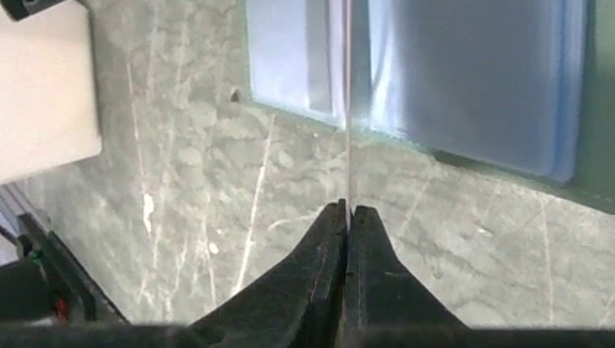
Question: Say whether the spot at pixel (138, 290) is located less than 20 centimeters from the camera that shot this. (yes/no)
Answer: No.

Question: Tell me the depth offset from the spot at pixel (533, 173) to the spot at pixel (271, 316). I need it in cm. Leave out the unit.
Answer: -6

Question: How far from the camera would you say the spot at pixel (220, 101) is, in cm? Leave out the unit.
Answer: 28

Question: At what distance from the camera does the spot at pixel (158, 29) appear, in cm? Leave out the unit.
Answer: 32

